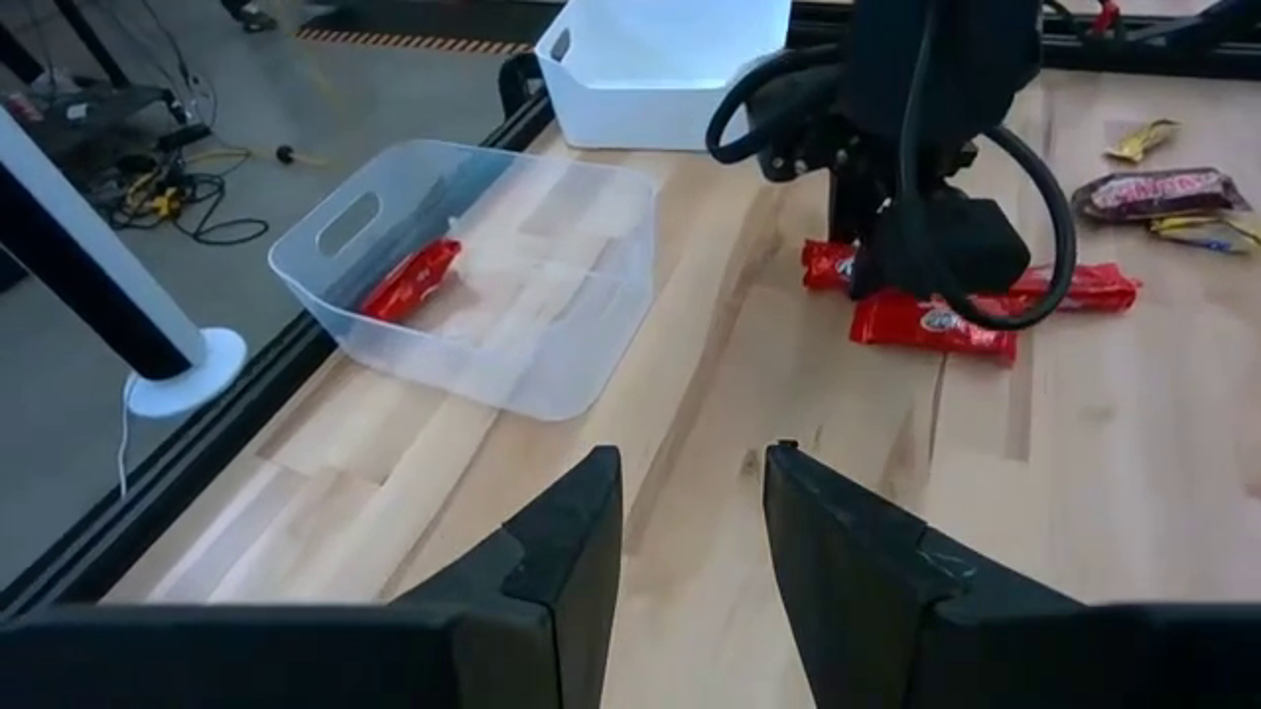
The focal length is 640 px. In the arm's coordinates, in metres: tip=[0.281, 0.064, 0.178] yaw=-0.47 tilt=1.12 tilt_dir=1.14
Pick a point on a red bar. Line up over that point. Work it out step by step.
Red bar: at (416, 276)
Where the gripper would land: below the image
Gap right in the image ~ -0.171 m
Gap up in the image ~ 0.270 m
Image right, in the arm's axes = (cos(yaw), sin(yaw)) = (cos(-0.47), sin(-0.47)) = (0.892, -0.453)
Image up, in the arm's axes = (-sin(yaw), cos(yaw)) = (0.453, 0.892)
Move = gap right * image right + gap up * image up = -0.171 * (0.892, -0.453) + 0.270 * (0.453, 0.892) = (-0.030, 0.318) m
New position = tip + move = (0.281, 0.064) + (-0.030, 0.318) = (0.251, 0.382) m
Length of the move = sqrt((-0.030)**2 + 0.318**2) = 0.319 m
Lined up already (within 0.02 m)? 0.319 >= 0.02, so no
